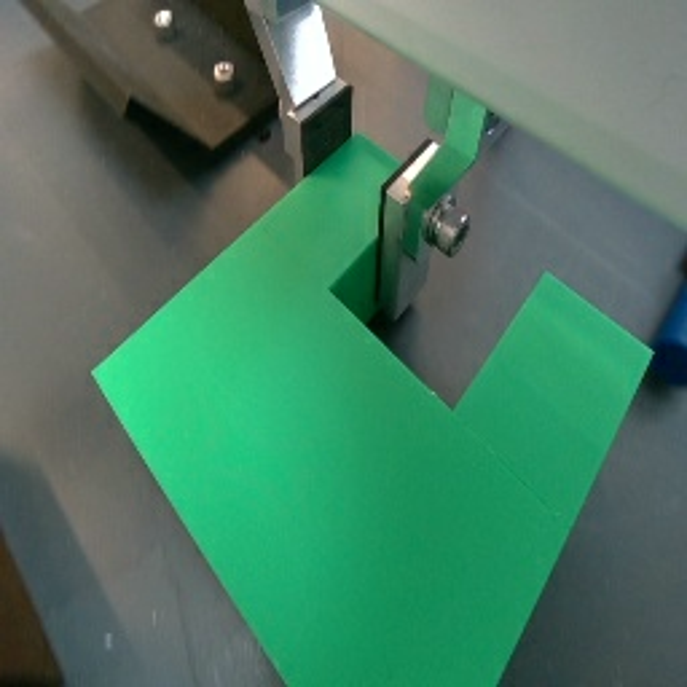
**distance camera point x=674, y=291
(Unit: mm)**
156 mm

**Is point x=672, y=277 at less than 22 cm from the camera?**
yes

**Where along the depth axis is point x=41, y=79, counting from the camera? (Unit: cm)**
20.8 cm

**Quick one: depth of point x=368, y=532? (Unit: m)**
0.088 m

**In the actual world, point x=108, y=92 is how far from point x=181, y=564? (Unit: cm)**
12.2 cm

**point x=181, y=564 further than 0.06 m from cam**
yes

